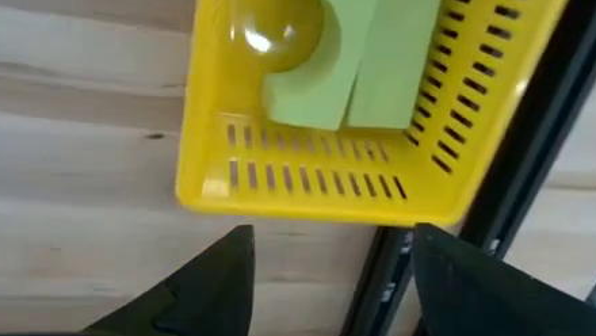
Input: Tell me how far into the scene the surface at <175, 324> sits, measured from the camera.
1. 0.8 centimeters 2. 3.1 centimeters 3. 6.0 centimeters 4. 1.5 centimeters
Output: 3.
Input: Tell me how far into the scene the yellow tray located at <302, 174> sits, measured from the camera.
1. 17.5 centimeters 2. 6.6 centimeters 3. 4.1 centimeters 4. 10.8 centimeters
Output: 1.
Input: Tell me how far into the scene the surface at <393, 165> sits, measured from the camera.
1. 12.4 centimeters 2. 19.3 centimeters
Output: 2.
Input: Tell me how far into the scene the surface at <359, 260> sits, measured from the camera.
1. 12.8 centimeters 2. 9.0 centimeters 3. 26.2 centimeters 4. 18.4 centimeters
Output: 3.
